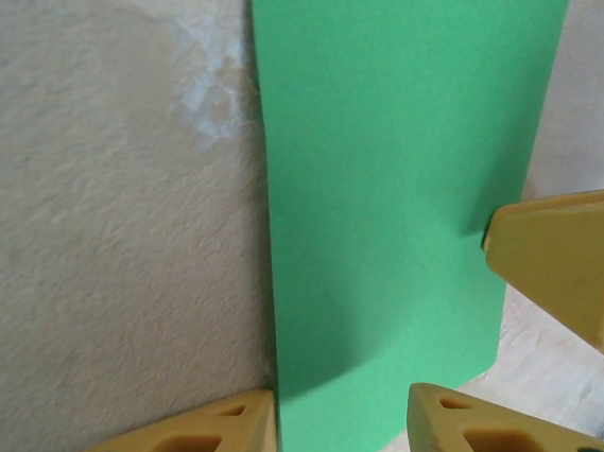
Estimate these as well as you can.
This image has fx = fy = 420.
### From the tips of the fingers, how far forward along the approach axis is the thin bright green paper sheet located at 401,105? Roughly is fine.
about 1 in

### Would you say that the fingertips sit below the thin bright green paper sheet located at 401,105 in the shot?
yes

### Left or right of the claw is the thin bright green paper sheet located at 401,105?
right

